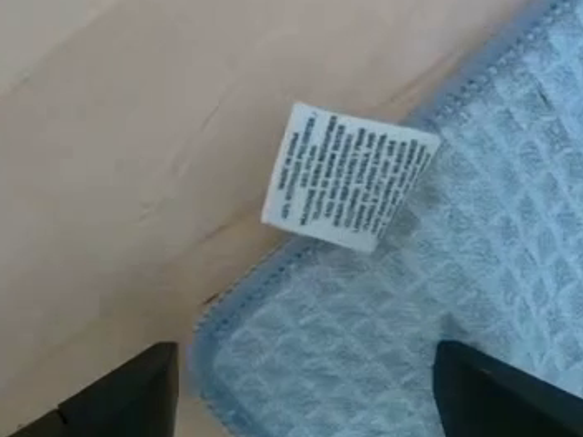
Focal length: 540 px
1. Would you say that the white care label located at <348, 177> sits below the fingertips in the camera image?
no
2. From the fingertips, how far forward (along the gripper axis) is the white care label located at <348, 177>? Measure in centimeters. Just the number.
0.5
